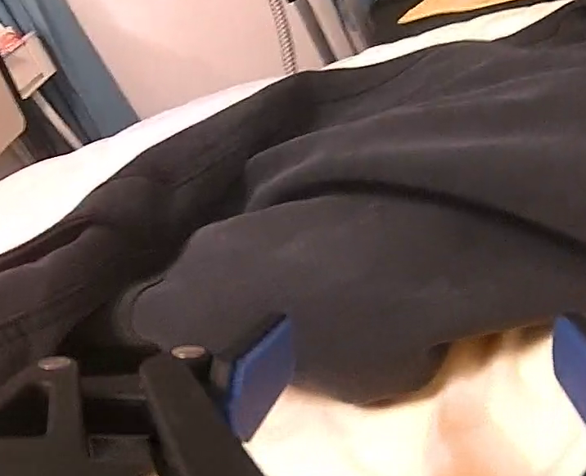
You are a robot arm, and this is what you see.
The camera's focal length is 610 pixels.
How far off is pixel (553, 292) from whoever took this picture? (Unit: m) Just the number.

0.187

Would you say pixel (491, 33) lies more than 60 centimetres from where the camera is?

no

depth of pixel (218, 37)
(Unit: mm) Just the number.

1758

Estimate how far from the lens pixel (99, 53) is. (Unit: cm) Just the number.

193.5

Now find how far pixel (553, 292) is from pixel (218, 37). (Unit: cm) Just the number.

171.5

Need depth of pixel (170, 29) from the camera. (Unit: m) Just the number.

1.798

